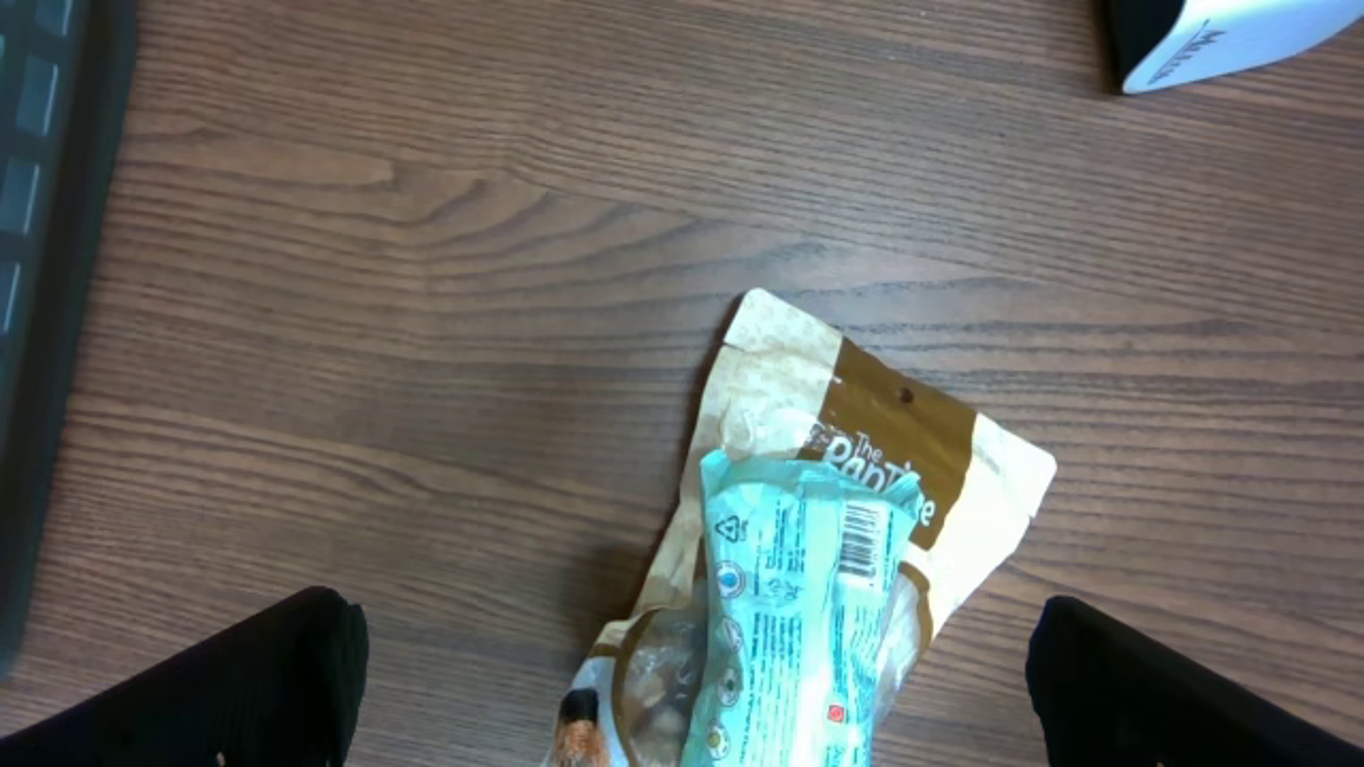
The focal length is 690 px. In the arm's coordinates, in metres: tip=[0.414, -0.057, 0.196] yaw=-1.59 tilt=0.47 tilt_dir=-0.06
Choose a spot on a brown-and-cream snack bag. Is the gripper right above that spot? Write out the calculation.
Brown-and-cream snack bag: at (806, 401)
Going straight down, the gripper lands at: (672, 471)
Error right in the picture ≈ 0.050 m
Error up in the picture ≈ 0.030 m
Picture right, in the arm's axes = (cos(yaw), sin(yaw)) = (cos(-1.59), sin(-1.59)) = (-0.019, -1.000)
Picture up, in the arm's axes = (-sin(yaw), cos(yaw)) = (1.000, -0.019)
Move = error right × picture right + error up × picture up = 0.050 × (-0.019, -1.000) + 0.030 × (1.000, -0.019) = (0.029, -0.051) m
Target = tip + move = (0.414, -0.057) + (0.029, -0.051) = (0.443, -0.108) m
Distance to move = √(0.029² + (-0.051)²) = 0.059 m
Lined up (within 0.02 m)? 0.059 ≥ 0.02, so no
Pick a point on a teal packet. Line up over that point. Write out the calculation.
Teal packet: at (806, 533)
Going straight down, the gripper lands at: (672, 471)
Error right in the picture ≈ 0.047 m
Error up in the picture ≈ -0.016 m
Picture right, in the arm's axes = (cos(yaw), sin(yaw)) = (cos(-1.59), sin(-1.59)) = (-0.019, -1.000)
Picture up, in the arm's axes = (-sin(yaw), cos(yaw)) = (1.000, -0.019)
Move = error right × picture right + error up × picture up = 0.047 × (-0.019, -1.000) + (-0.016) × (1.000, -0.019) = (-0.017, -0.047) m
Target = tip + move = (0.414, -0.057) + (-0.017, -0.047) = (0.397, -0.104) m
Distance to move = √((-0.017)² + (-0.047)²) = 0.050 m
Already lined up (within 0.02 m)? 0.050 ≥ 0.02, so no
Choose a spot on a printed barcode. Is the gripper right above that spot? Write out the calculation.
Printed barcode: at (864, 520)
Going straight down, the gripper lands at: (672, 471)
Error right in the picture ≈ 0.067 m
Error up in the picture ≈ -0.012 m
Picture right, in the arm's axes = (cos(yaw), sin(yaw)) = (cos(-1.59), sin(-1.59)) = (-0.019, -1.000)
Picture up, in the arm's axes = (-sin(yaw), cos(yaw)) = (1.000, -0.019)
Move = error right × picture right + error up × picture up = 0.067 × (-0.019, -1.000) + (-0.012) × (1.000, -0.019) = (-0.013, -0.067) m
Target = tip + move = (0.414, -0.057) + (-0.013, -0.067) = (0.401, -0.124) m
Distance to move = √((-0.013)² + (-0.067)²) = 0.068 m
Lined up (within 0.02 m)? 0.068 ≥ 0.02, so no
